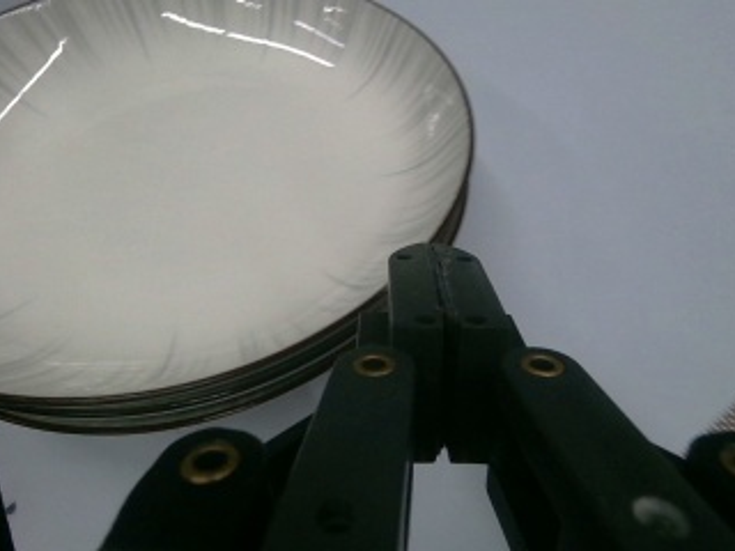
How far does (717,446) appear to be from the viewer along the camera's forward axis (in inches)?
2.23

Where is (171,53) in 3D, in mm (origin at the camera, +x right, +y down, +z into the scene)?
(-86, -98, 222)

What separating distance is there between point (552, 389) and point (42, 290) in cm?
17.2

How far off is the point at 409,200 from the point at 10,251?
0.470 ft

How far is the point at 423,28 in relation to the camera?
0.859 ft

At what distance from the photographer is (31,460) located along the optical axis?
0.144 metres

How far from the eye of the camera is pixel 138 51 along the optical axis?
0.722ft

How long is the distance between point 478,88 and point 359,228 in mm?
104

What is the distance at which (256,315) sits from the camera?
6.48 inches

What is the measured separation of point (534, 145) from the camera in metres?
0.210

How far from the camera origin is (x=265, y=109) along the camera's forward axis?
8.49 inches

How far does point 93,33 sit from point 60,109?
1.38 inches

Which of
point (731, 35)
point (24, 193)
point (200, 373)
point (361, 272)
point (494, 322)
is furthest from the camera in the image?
point (731, 35)

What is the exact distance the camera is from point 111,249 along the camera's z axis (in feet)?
0.596

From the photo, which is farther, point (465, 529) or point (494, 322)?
point (465, 529)

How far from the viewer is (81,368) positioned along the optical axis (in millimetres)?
155

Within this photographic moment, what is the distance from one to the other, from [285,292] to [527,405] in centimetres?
11.7

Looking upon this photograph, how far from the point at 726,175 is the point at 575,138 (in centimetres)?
6.3

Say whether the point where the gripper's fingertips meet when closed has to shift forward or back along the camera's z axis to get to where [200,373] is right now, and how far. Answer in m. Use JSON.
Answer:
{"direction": "forward", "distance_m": 0.036}

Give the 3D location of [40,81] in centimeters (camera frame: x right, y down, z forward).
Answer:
(-13.4, -8.0, 21.0)

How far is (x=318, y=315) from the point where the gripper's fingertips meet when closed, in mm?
60

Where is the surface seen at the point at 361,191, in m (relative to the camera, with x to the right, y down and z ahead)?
(-0.002, -0.032, 0.191)

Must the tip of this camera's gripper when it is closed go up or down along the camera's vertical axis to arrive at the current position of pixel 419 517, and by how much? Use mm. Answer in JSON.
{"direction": "down", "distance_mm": 57}

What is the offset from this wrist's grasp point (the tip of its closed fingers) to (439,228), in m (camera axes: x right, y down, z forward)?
(0.008, -0.021, 0.038)

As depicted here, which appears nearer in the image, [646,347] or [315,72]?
[646,347]

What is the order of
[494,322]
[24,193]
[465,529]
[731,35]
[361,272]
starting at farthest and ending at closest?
1. [731,35]
2. [24,193]
3. [361,272]
4. [465,529]
5. [494,322]
